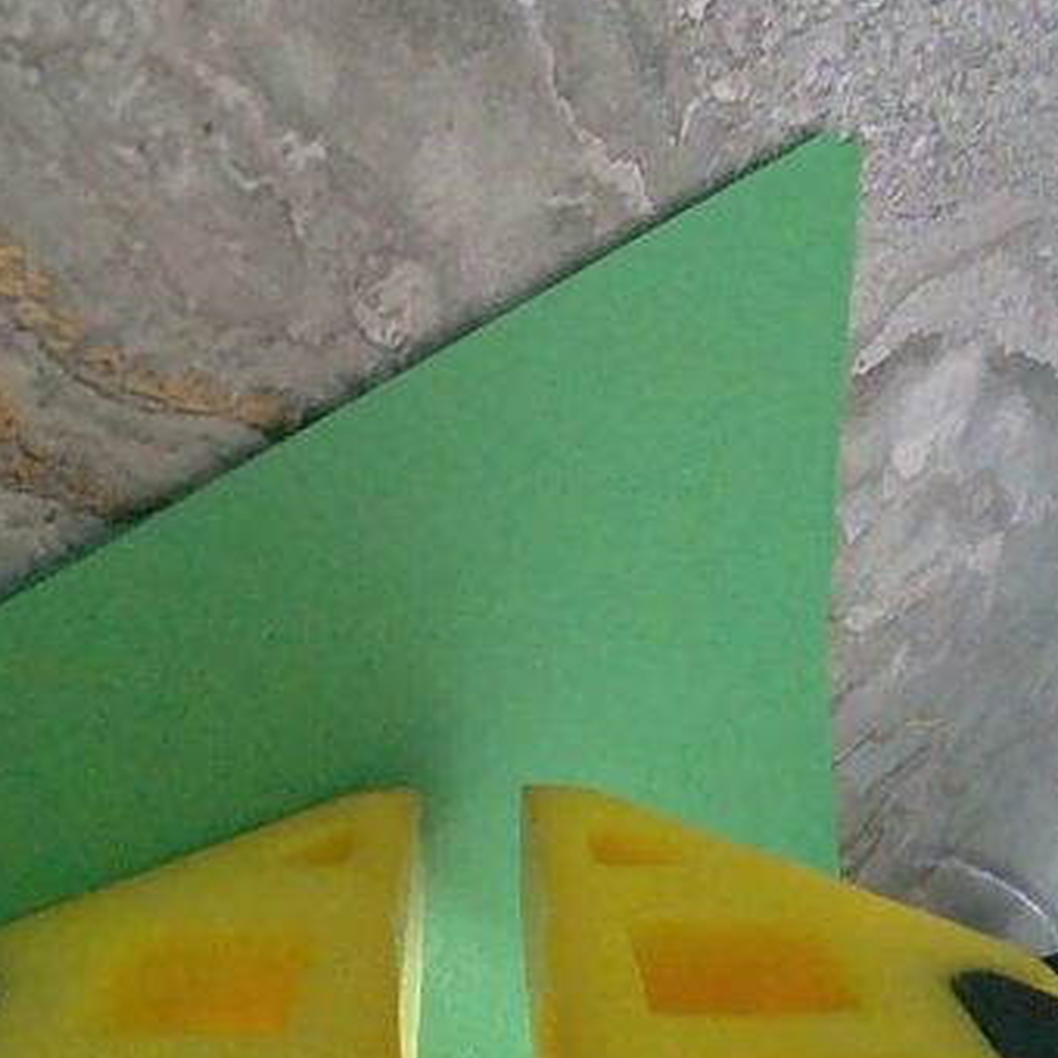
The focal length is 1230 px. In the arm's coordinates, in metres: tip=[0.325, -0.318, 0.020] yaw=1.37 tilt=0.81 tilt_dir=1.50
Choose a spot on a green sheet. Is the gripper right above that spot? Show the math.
Green sheet: pixel (539, 564)
Going straight down, the gripper lands at: (428, 831)
Error right in the picture: about 0.012 m
Error up in the picture: about 0.019 m
Picture right, in the arm's axes = (cos(yaw), sin(yaw)) = (cos(1.37), sin(1.37)) = (0.199, 0.980)
Picture up, in the arm's axes = (-sin(yaw), cos(yaw)) = (-0.980, 0.199)
Move = error right * picture right + error up * picture up = 0.012 * (0.199, 0.980) + 0.019 * (-0.980, 0.199) = (-0.016, 0.016) m
Goal = tip + move = (0.325, -0.318) + (-0.016, 0.016) = (0.309, -0.302) m
Length of the move = sqrt((-0.016)^2 + 0.016^2) = 0.023 m
Lined up (within 0.02 m)? 0.023 >= 0.02, so no
